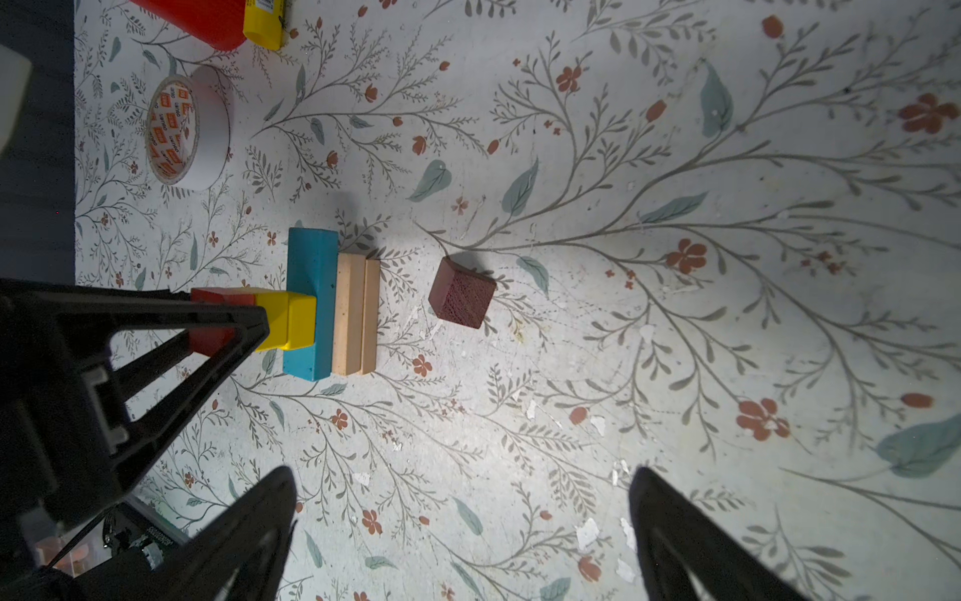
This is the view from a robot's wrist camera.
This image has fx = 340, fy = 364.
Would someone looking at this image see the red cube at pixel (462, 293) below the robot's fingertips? no
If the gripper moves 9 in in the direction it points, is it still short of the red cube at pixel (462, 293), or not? no
